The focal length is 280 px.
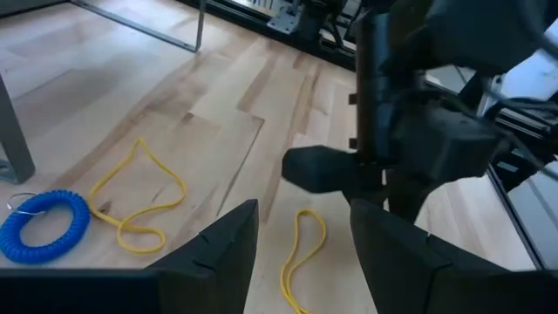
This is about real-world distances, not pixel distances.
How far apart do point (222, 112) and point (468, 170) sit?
0.27m

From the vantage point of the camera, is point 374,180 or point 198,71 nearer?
point 374,180

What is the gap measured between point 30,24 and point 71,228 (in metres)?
0.33

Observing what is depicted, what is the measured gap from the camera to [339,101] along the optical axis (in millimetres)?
476

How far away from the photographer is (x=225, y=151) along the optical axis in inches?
12.21

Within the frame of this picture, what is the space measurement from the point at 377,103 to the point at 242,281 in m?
0.18

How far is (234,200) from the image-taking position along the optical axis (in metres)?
0.27

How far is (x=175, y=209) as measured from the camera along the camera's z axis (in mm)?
242

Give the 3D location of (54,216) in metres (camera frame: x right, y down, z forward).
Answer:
(-0.168, 0.042, 0.207)

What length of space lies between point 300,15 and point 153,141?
42.5 centimetres

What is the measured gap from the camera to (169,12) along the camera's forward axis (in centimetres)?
52.2

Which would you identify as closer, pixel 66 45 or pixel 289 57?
pixel 66 45

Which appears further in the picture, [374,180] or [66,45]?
[66,45]

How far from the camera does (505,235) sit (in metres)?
0.35

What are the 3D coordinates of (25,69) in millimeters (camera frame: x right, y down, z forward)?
(-281, -100, 307)

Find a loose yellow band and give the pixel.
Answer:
(300,253)

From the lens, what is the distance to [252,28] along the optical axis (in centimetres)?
58.0

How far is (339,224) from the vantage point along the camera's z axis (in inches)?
11.23
